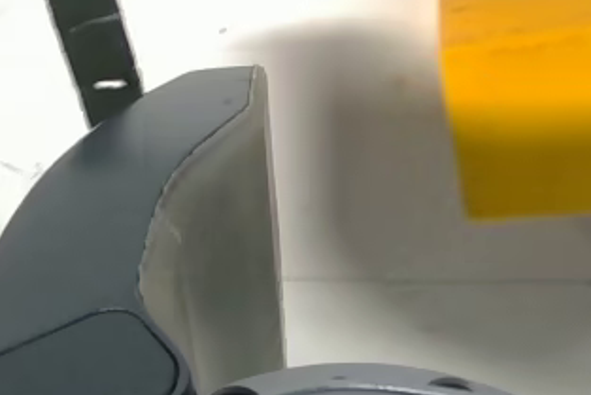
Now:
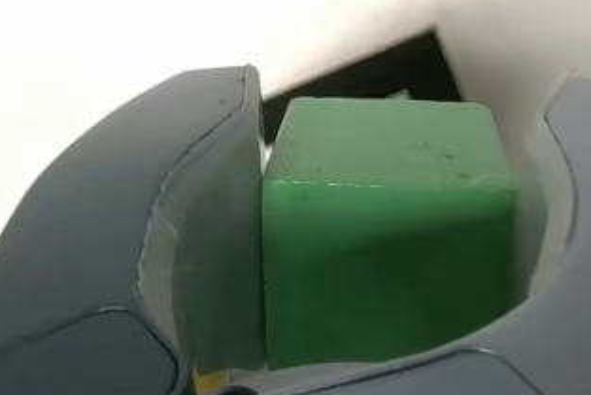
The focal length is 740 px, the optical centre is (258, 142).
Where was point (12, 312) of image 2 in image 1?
on the gripper
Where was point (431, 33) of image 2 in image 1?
out of view
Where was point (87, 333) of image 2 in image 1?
on the gripper
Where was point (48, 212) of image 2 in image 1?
on the gripper
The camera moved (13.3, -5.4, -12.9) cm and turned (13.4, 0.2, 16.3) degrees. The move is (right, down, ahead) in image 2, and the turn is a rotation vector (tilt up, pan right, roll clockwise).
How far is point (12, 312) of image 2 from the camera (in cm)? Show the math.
Match in image 1: it moves with the camera, so can't triangulate
Estimated depth ≈ 7.5 cm
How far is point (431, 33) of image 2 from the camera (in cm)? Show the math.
Match in image 1: out of view, so can't triangulate
Estimated depth ≈ 25.9 cm
